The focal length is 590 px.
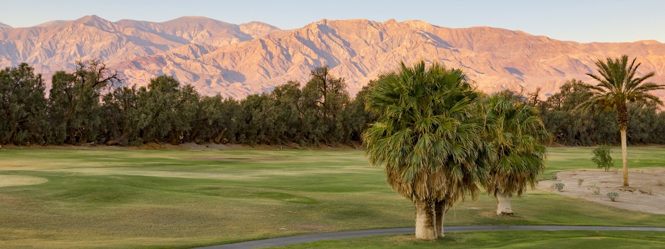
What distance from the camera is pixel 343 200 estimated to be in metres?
36.9

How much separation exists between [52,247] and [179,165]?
4265 centimetres

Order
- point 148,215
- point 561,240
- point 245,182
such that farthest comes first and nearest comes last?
point 245,182 > point 148,215 > point 561,240

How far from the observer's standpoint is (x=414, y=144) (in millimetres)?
25391

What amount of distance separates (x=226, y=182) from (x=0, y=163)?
2291 centimetres

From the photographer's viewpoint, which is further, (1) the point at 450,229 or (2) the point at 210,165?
(2) the point at 210,165

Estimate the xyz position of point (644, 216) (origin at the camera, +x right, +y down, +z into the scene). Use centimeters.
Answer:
(1934, 572, 3672)

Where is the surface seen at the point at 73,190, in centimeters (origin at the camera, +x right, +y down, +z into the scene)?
(-1462, 369, 3341)

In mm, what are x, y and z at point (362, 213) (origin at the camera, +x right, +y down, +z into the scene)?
(1695, 4981, 33344)

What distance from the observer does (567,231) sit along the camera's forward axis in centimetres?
2977

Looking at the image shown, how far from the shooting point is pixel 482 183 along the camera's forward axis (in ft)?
87.2

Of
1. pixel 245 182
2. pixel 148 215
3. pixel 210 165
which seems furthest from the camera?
pixel 210 165

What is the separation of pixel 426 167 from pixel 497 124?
22.3 feet

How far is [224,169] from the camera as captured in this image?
60719 millimetres

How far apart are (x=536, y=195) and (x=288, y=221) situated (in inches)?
860

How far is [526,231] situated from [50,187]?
2633 cm

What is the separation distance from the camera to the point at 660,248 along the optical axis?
20312 mm

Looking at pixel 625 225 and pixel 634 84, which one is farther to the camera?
pixel 634 84

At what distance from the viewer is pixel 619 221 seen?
3484cm

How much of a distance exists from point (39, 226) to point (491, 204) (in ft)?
88.7

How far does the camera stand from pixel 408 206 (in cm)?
3647

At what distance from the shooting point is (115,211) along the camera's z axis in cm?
2889

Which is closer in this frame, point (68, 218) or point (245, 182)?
point (68, 218)
